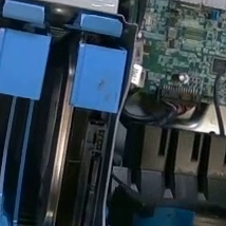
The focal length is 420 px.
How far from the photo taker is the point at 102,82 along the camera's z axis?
6.64 inches

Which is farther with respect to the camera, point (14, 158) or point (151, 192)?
point (151, 192)

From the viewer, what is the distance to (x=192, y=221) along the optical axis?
0.21m

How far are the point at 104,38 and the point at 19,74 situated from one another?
0.126 ft

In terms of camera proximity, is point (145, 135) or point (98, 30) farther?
point (145, 135)

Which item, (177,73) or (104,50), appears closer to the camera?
(104,50)

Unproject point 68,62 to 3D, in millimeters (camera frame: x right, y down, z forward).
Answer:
(-20, -22, 180)

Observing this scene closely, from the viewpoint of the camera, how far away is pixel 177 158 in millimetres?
247

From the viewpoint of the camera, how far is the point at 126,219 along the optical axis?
219mm

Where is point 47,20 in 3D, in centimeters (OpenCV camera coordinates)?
(-2.8, -3.9, 17.0)

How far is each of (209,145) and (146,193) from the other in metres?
0.05

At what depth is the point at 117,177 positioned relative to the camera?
9.33 inches

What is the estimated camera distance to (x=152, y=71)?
0.32m

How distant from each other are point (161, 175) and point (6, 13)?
5.28 inches

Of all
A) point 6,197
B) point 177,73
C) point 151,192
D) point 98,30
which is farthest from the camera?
point 177,73

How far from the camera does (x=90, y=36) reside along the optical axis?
0.559 ft

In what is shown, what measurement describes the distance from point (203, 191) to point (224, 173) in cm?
1.7

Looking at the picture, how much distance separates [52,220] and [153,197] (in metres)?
0.08

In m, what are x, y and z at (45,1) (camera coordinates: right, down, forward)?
(-0.027, -0.045, 0.162)

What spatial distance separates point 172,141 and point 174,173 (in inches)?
0.71

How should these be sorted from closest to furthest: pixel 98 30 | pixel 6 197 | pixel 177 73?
pixel 98 30 < pixel 6 197 < pixel 177 73

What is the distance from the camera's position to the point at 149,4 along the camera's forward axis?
1.024ft

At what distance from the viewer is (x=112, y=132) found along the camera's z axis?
0.18m
